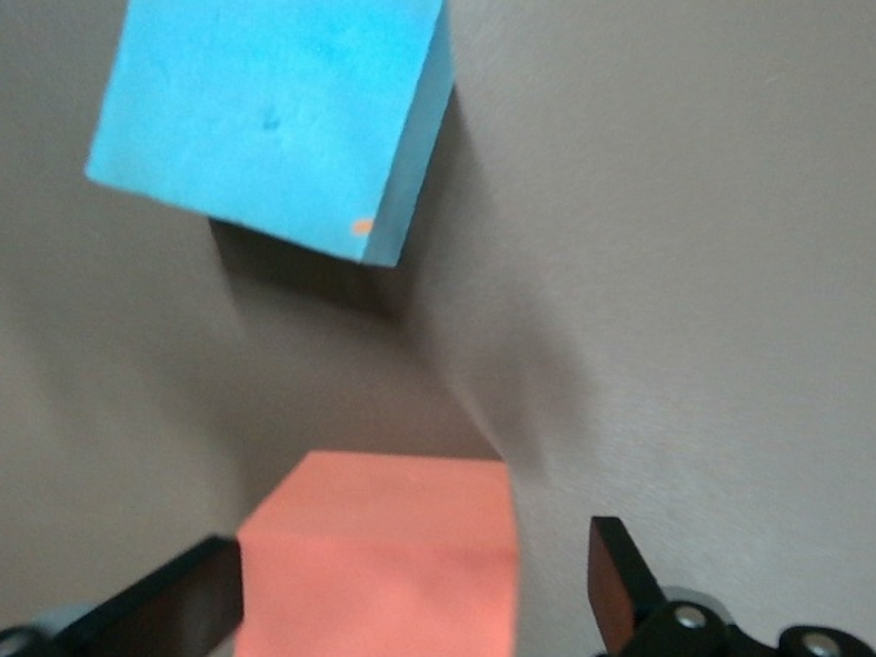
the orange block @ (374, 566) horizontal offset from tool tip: 0.6 centimetres left
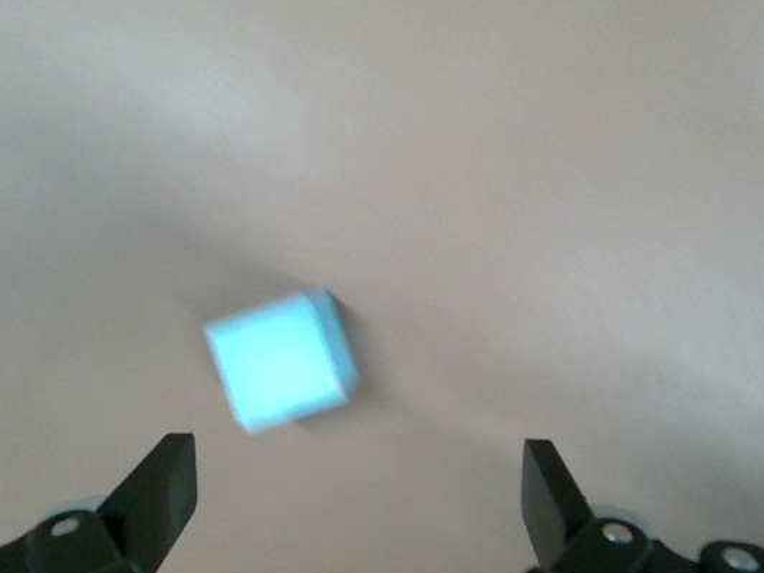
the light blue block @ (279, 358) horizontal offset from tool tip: 5.5 centimetres left
